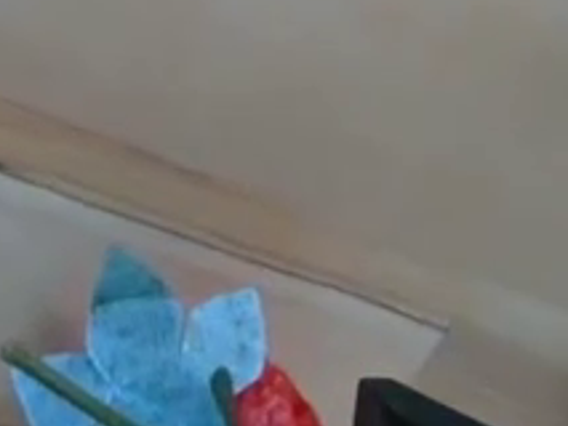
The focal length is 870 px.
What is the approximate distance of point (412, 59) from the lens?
11.4 cm

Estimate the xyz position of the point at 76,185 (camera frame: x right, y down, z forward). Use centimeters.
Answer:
(-2.6, -0.4, 10.8)

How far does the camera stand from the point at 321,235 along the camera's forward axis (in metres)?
0.121

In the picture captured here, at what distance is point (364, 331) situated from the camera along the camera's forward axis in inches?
5.14

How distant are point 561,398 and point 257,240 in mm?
60

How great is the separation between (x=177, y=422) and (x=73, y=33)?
46mm

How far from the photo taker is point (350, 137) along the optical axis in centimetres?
11.6

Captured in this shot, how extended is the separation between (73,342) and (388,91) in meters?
0.053

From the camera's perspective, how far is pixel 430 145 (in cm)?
12.0

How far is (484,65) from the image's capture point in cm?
11.7

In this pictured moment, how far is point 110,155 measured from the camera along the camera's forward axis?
107mm

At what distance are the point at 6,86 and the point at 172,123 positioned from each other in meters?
0.021

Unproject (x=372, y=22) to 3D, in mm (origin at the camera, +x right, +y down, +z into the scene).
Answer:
(10, -23, 110)

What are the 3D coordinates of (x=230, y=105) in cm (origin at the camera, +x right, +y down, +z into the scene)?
(-0.7, -1.3, 10.9)

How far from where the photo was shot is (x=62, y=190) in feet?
0.352

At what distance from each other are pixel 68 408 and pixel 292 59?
0.050 meters

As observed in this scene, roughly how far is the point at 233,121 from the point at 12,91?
0.091 ft

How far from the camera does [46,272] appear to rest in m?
0.112
